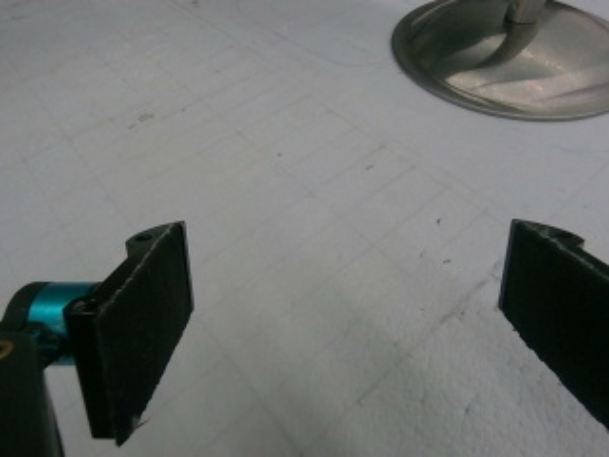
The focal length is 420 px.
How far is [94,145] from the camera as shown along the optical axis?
0.21 meters

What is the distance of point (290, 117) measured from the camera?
222 millimetres

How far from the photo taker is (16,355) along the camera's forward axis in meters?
0.06

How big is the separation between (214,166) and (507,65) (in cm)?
17.3

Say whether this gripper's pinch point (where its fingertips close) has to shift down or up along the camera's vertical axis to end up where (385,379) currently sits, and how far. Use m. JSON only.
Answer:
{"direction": "down", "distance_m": 0.042}

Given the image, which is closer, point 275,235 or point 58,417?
point 58,417

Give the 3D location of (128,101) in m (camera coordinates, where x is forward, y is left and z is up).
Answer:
(0.238, 0.102, 0.073)

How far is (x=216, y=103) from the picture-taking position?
0.763ft

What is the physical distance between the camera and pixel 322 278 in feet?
0.52

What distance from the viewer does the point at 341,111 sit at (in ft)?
0.73

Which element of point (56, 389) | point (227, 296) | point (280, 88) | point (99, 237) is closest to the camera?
point (56, 389)

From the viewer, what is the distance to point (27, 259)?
0.17m

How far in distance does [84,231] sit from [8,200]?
1.88 inches

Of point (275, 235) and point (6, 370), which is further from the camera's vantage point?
point (275, 235)

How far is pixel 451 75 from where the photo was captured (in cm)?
23.3

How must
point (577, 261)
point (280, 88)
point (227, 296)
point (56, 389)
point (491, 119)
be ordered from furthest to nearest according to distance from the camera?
point (280, 88), point (491, 119), point (227, 296), point (56, 389), point (577, 261)

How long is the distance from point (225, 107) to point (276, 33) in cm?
8.7

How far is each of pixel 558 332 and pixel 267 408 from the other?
0.282ft

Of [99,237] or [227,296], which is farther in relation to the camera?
[99,237]

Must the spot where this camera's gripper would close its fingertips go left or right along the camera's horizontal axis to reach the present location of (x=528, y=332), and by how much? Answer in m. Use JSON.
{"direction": "right", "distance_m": 0.041}

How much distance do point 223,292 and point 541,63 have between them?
215 mm

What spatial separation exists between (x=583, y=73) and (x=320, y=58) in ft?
0.49

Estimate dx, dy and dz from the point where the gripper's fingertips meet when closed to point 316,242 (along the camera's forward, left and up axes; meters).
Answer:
(0.056, 0.003, 0.001)

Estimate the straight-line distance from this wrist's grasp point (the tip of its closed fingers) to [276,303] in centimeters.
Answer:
4.9

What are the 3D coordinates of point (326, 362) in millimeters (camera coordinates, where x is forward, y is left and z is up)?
(138, -7, -45)

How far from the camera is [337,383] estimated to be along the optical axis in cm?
13.3

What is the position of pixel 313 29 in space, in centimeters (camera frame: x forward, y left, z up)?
(28.3, -0.6, 13.7)
